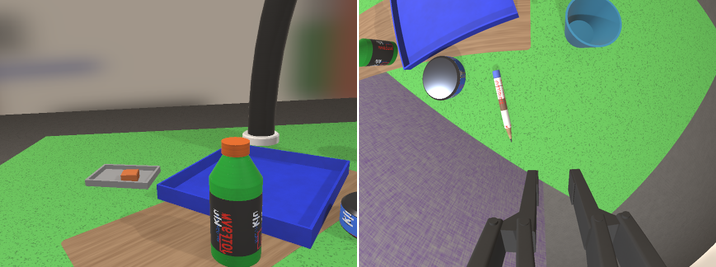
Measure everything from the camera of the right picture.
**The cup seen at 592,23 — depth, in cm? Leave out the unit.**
27.4

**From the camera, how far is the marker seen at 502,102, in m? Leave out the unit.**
0.323

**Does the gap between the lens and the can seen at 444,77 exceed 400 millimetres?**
No

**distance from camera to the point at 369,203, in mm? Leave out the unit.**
295

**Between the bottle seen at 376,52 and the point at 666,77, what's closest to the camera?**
bottle seen at 376,52

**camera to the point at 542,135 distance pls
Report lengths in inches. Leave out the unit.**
14.1

